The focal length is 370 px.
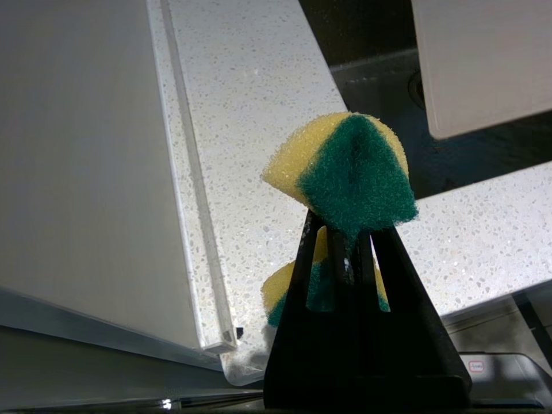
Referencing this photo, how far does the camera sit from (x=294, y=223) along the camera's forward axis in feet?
1.054

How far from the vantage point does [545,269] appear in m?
0.278

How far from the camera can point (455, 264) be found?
0.288 metres

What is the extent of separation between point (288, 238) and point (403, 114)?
1.435ft

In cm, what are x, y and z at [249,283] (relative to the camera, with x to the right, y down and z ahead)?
(-2.1, 6.1, 30.4)

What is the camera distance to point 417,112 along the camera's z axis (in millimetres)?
648

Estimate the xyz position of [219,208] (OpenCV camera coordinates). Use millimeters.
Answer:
(-49, 1, 340)

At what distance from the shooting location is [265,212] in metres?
0.332

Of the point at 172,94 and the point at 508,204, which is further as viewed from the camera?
the point at 172,94

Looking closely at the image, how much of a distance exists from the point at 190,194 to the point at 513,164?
0.526 meters

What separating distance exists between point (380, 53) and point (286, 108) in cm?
40.4

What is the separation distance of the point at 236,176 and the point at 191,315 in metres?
0.133

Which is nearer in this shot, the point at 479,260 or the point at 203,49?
the point at 479,260

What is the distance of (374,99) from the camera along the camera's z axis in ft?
2.186

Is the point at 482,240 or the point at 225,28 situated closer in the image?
the point at 482,240

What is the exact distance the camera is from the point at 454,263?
0.289m

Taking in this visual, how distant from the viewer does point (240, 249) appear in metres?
0.319

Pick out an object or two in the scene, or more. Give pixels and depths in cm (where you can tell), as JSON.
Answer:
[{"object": "speckled countertop", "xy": [517, 230], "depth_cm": 29.5}, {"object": "yellow-and-green sponge", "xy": [346, 169]}]
